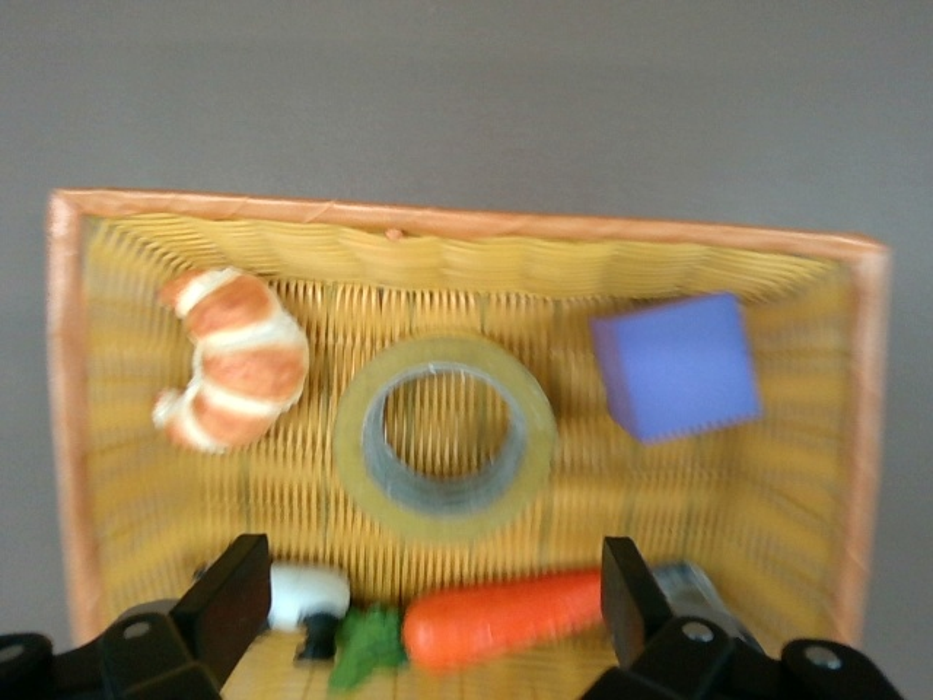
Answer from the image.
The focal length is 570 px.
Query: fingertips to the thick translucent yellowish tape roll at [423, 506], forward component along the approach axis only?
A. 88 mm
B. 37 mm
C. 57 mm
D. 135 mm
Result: D
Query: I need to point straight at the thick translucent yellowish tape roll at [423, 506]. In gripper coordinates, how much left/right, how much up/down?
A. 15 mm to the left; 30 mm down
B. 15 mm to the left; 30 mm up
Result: A
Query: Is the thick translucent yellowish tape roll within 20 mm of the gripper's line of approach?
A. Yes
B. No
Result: B
